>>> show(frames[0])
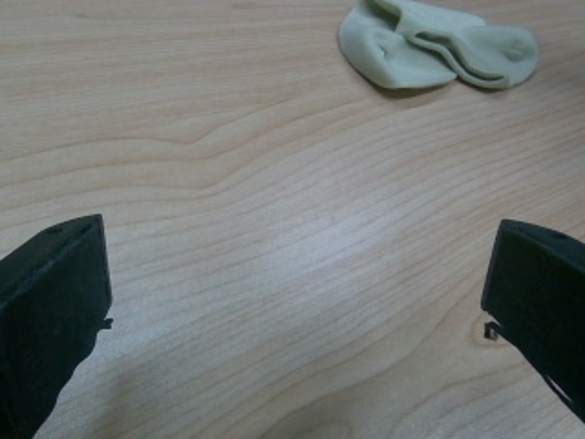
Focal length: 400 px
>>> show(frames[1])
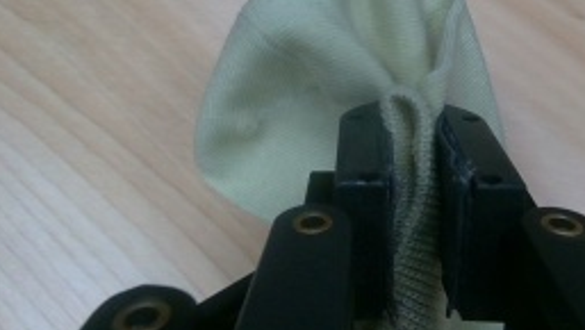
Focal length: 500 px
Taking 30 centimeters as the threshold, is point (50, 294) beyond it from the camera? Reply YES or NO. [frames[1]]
NO
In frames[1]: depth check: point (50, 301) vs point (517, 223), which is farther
point (50, 301)
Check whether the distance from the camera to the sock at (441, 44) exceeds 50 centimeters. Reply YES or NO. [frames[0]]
NO
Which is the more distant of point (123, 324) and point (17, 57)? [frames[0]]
point (17, 57)
